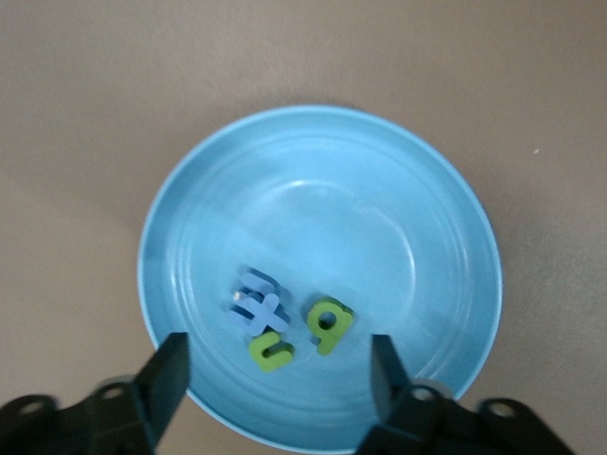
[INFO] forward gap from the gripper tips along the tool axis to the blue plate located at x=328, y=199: 0.07 meters.
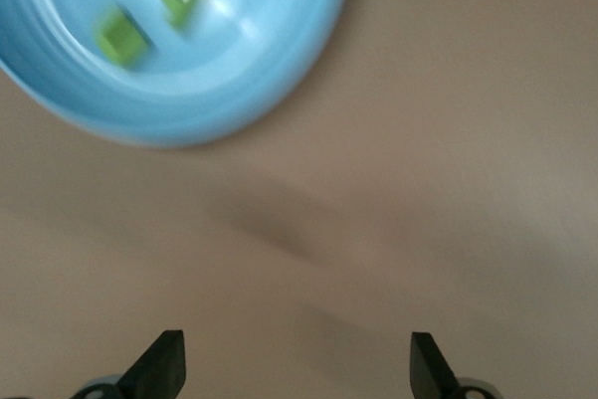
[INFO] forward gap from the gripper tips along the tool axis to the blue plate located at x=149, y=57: 0.06 meters.
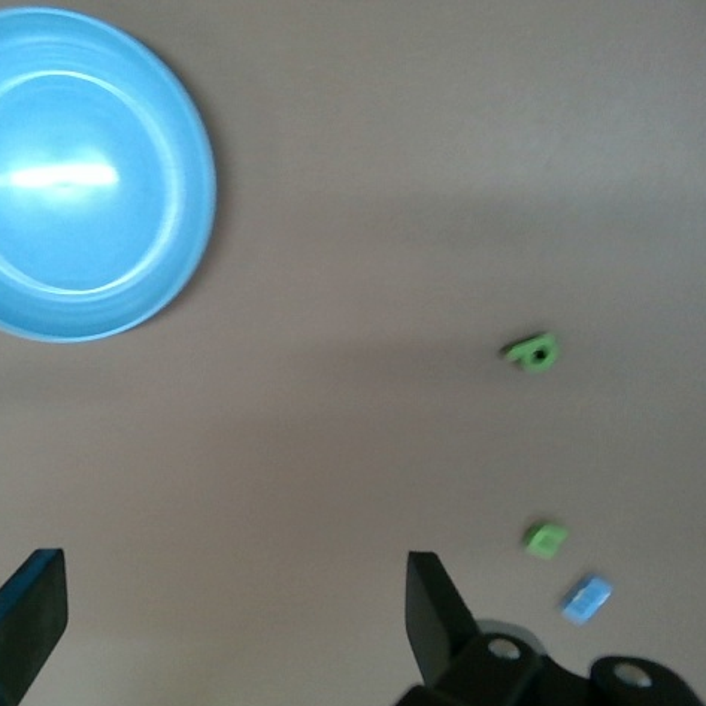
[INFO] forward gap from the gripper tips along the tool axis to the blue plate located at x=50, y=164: 0.22 meters.
